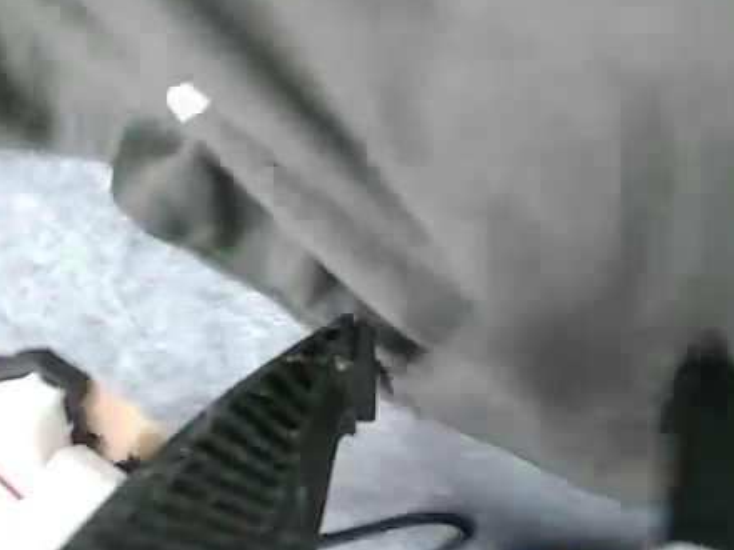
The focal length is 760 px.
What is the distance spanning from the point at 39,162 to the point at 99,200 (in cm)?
1.5

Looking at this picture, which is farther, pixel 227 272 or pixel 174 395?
pixel 174 395

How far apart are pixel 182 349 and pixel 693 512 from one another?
5.77 inches

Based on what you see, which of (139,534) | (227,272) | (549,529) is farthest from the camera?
(549,529)

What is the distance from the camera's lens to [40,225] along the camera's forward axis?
0.19m

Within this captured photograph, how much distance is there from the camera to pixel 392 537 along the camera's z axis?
0.23m

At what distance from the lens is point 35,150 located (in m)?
0.17

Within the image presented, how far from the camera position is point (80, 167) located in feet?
0.57

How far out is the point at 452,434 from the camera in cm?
20.1

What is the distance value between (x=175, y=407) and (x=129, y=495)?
13.1 cm

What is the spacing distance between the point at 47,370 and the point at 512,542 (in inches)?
5.57

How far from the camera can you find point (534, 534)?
0.22 m

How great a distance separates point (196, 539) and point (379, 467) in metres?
0.13

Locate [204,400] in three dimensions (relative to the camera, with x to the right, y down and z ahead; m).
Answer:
(-0.045, 0.035, 0.216)

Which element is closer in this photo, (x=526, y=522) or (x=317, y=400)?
(x=317, y=400)

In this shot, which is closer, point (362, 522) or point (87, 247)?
point (87, 247)

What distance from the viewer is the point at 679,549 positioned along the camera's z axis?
3.14 inches

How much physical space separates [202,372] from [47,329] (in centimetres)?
4.4

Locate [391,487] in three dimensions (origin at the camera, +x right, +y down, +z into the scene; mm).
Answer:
(7, 61, 221)

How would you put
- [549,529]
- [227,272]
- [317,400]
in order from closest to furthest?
[317,400] → [227,272] → [549,529]

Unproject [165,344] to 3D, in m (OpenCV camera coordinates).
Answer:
(-0.053, 0.018, 0.206)

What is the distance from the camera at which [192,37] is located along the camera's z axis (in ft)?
0.44

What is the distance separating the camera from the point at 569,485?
204 millimetres
